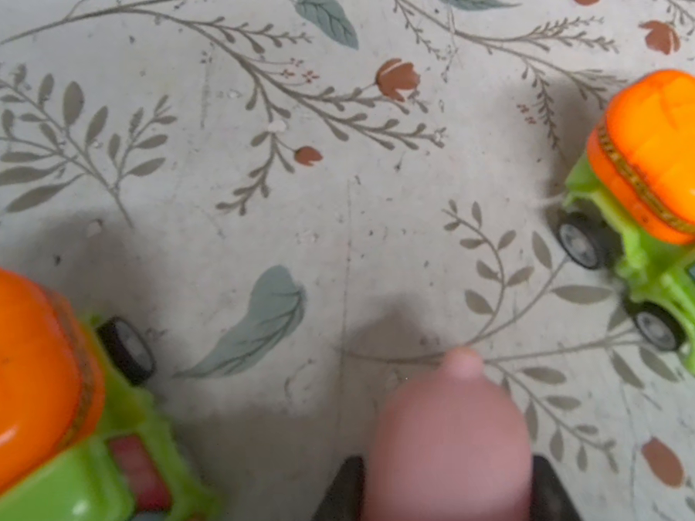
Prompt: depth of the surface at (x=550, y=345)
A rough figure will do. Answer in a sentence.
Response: Looking through the camera, the surface at (x=550, y=345) is about 11 cm away.

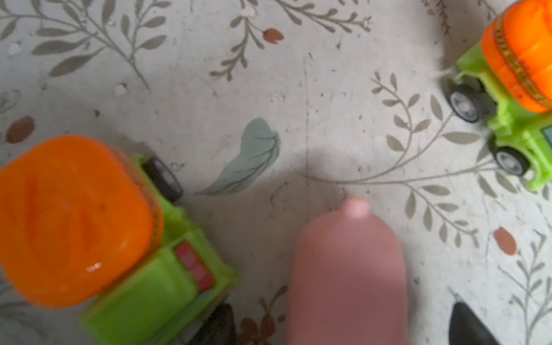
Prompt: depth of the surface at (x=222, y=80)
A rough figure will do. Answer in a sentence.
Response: Looking through the camera, the surface at (x=222, y=80) is about 11 cm away.

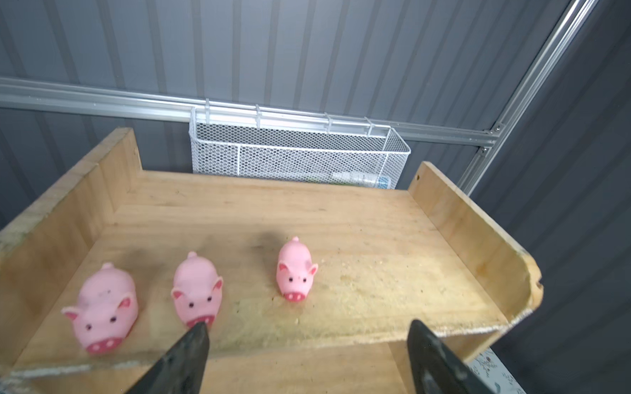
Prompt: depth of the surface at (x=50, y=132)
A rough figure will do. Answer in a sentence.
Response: Looking through the camera, the surface at (x=50, y=132) is about 36 cm away.

